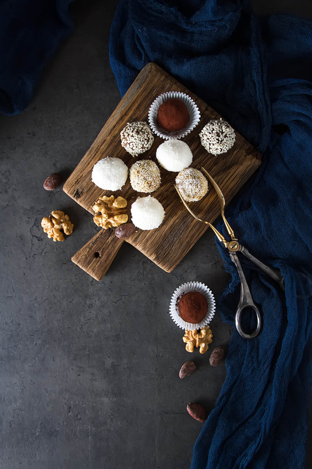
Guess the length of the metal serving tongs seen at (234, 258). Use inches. 6.6 inches.
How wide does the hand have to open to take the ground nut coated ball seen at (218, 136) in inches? 1.3 inches.
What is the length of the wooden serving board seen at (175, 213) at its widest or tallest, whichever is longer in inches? 7.9 inches.
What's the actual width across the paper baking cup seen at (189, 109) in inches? 1.9 inches.
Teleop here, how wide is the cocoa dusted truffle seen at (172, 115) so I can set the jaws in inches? 1.2 inches.
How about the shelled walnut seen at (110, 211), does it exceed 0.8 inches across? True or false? True.
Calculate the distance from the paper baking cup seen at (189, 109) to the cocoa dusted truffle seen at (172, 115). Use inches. 1.2 inches.
